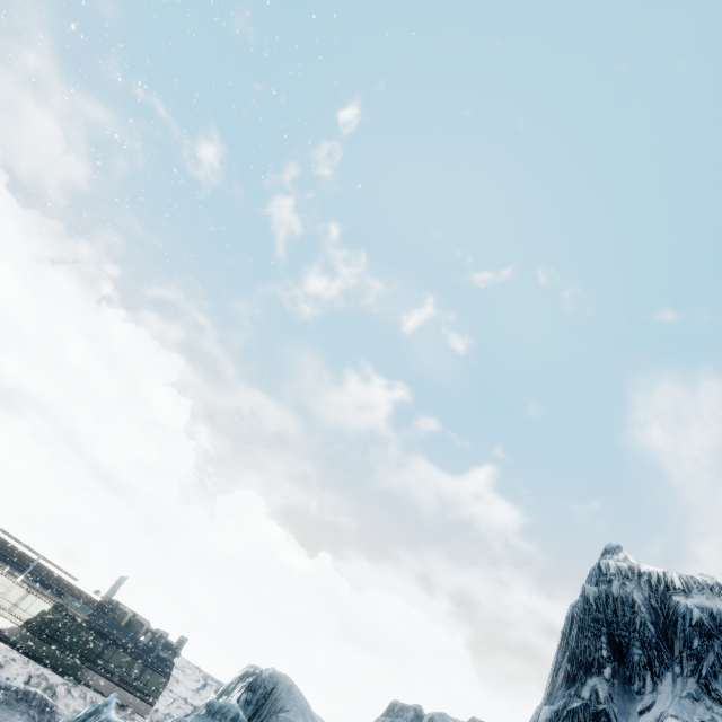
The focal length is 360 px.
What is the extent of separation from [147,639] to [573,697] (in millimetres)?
43053

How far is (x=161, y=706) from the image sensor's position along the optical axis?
33.8 m

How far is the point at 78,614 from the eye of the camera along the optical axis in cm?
2828

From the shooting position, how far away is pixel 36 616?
86.9 feet

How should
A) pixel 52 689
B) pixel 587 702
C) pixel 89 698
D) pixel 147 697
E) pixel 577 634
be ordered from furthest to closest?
1. pixel 147 697
2. pixel 89 698
3. pixel 52 689
4. pixel 577 634
5. pixel 587 702

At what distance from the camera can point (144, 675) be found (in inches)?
1142

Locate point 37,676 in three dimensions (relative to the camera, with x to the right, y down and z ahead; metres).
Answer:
(-20.87, 20.36, 23.31)

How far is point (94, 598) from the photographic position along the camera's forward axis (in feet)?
101

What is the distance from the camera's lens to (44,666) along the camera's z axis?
25844 millimetres

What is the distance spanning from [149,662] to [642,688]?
3447 cm

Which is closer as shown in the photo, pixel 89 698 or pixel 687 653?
pixel 687 653

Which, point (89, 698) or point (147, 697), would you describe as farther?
point (147, 697)

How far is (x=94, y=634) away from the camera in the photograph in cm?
2805

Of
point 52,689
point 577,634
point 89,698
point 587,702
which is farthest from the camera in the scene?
point 89,698

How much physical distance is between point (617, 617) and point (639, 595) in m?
2.14

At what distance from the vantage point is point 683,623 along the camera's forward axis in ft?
53.5

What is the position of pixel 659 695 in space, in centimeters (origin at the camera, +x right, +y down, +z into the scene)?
(1186, 1330, 1435)

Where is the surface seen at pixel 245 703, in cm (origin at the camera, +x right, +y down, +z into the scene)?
(-235, 697, 735)

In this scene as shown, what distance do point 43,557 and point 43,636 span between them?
8.53 meters

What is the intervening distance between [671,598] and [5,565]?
43.1m

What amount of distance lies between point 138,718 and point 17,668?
10991 millimetres

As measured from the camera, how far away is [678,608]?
56.5 feet
